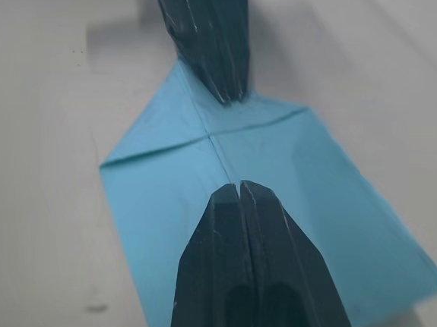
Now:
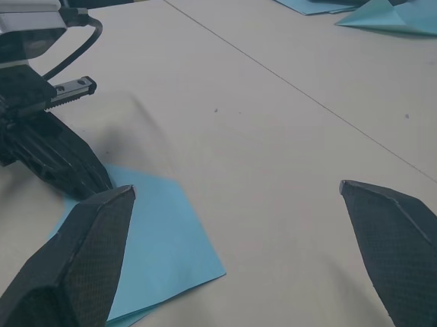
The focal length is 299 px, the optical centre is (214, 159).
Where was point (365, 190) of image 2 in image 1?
on the gripper
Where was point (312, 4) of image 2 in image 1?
out of view
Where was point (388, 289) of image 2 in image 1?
on the gripper
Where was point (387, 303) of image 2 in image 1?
on the gripper
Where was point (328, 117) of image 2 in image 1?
out of view
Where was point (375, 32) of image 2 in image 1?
out of view
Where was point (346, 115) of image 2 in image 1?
out of view
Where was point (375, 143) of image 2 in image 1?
out of view
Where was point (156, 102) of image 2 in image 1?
out of view
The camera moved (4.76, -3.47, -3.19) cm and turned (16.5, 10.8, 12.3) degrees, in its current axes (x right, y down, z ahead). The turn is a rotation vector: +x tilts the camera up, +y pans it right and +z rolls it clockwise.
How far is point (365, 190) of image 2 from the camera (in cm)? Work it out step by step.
Match in image 1: it moves with the camera, so can't triangulate
Depth by eye ≈ 8.8 cm
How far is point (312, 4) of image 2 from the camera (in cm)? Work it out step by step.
Match in image 1: out of view, so can't triangulate
Depth by eye ≈ 55.2 cm
